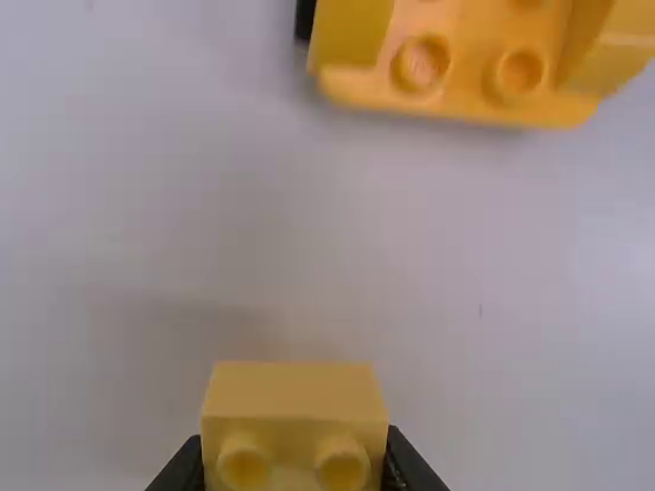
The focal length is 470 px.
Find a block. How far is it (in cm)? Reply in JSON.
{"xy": [294, 432], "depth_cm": 7.8}
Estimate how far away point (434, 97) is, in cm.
8.4
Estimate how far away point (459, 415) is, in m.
0.12
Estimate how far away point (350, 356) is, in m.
0.12
